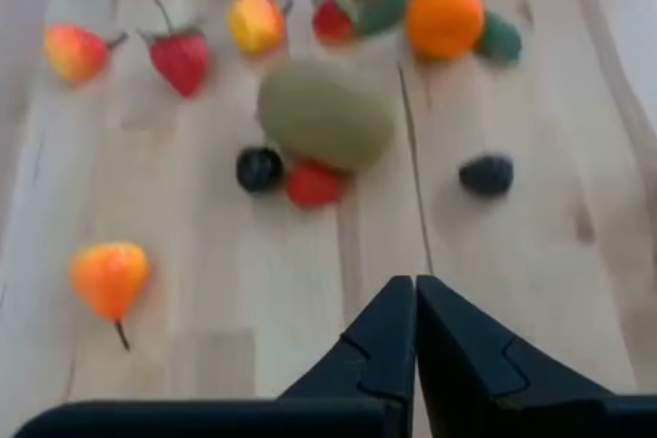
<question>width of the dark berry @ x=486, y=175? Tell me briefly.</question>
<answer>2.7 centimetres, roughly.</answer>
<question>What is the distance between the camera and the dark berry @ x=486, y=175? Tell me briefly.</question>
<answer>Depth: 24.5 centimetres.</answer>
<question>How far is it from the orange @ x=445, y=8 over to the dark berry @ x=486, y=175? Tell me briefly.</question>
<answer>Close to 9.3 centimetres.</answer>
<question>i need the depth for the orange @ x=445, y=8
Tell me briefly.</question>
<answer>26.0 centimetres.</answer>
